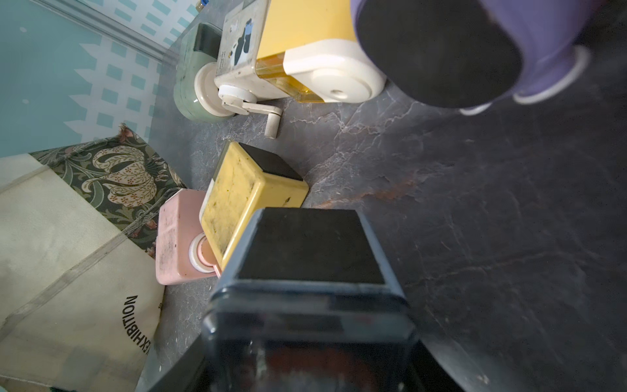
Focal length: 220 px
[request] distance camera the spot at pixel (508, 44)
A. 0.064 metres
B. 0.041 metres
C. 0.026 metres
[reply] A
[request] distance camera the spot at pixel (488, 162)
A. 0.099 metres
B. 0.067 metres
[reply] A
[request] distance camera the blue sharpener at (311, 247)
A. 0.036 metres
B. 0.017 metres
C. 0.077 metres
[reply] C
[request] distance camera the spot at pixel (469, 131)
A. 0.192 metres
B. 0.105 metres
[reply] B
[request] distance camera the spot at pixel (518, 288)
A. 0.044 metres
B. 0.346 metres
C. 0.088 metres
D. 0.174 metres
[reply] C
